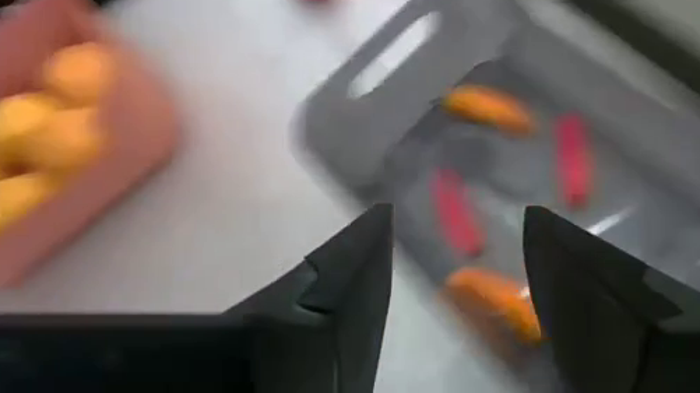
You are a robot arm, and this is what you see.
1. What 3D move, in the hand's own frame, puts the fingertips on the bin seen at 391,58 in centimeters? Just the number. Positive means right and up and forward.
[-2.5, +1.3, +14.8]
